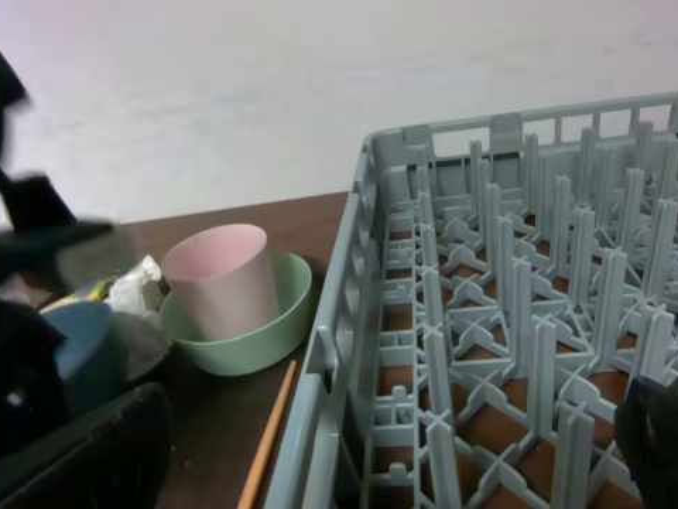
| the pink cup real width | 6.4 cm |
